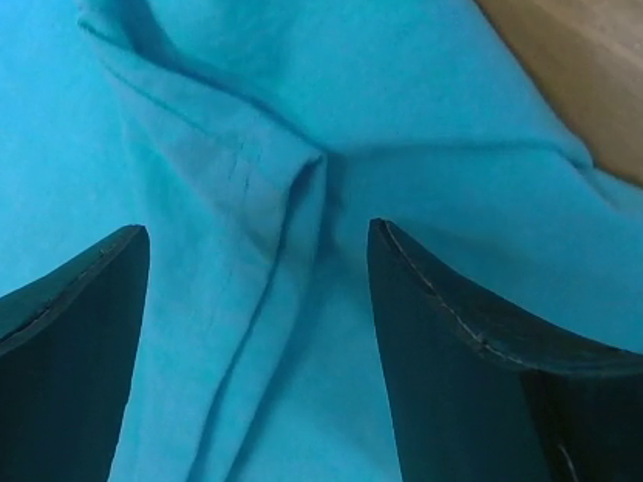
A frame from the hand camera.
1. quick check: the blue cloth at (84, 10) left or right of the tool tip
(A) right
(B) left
B
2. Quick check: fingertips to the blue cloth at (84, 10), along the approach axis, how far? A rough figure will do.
2 in
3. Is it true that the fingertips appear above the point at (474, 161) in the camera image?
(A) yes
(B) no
B
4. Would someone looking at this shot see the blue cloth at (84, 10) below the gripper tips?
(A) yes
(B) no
B
